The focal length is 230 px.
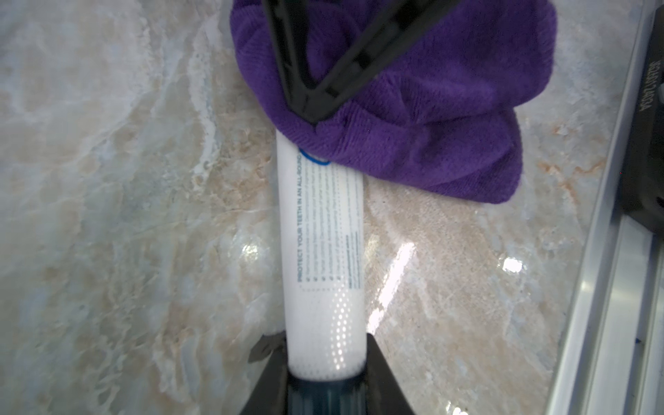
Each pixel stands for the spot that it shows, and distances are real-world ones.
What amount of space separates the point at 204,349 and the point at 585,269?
202mm

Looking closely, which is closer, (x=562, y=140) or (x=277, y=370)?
(x=277, y=370)

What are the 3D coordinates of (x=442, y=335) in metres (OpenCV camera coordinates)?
(0.054, 0.057, 0.111)

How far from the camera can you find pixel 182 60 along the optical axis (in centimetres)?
11.6

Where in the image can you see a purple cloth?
(413, 108)

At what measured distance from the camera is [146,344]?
0.091m

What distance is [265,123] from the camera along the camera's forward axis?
0.117m

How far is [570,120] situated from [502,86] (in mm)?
89

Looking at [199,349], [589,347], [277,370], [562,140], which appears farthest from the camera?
[562,140]

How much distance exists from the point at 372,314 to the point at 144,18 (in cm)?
17.7

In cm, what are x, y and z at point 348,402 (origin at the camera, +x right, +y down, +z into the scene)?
(0.6, 5.5, 7.0)

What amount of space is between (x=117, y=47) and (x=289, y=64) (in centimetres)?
10.0

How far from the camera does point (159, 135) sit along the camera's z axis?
107 mm

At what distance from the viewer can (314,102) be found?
0.083 m

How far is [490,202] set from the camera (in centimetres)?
12.8

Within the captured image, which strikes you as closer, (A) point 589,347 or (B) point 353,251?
(B) point 353,251

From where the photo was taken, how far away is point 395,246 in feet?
0.381

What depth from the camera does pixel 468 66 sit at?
0.368 feet

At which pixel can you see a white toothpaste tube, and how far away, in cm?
[324, 252], 8.3 cm
